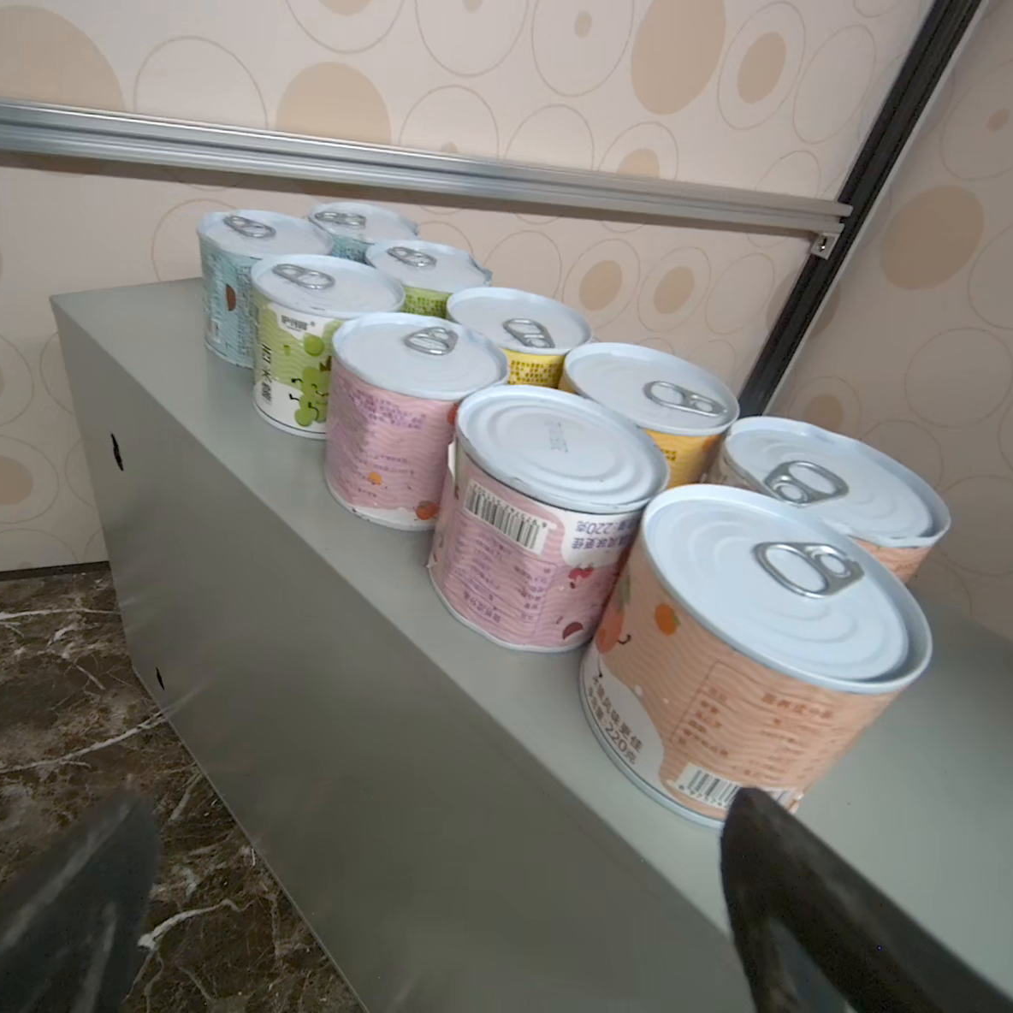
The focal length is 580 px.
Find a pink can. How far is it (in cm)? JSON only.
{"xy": [410, 362], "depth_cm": 23.0}
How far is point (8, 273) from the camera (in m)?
0.506
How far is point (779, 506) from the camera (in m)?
0.185
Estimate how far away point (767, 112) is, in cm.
65.3
